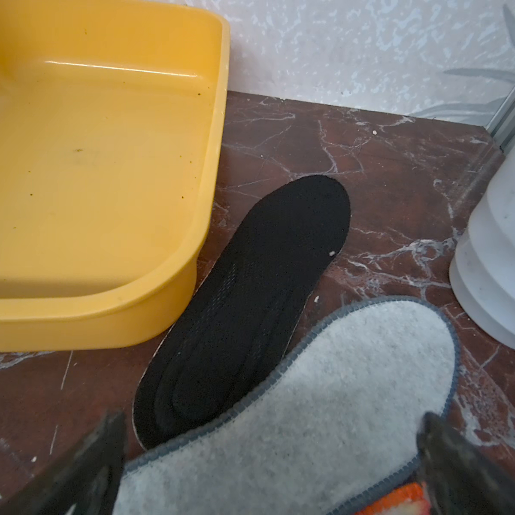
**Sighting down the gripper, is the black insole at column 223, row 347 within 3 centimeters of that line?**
No

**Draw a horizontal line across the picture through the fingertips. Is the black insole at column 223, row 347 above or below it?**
Above

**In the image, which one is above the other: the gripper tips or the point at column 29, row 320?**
The point at column 29, row 320

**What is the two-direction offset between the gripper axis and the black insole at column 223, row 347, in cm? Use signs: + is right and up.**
-2.7, -3.0

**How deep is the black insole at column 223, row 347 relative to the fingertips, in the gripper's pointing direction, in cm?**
6.5

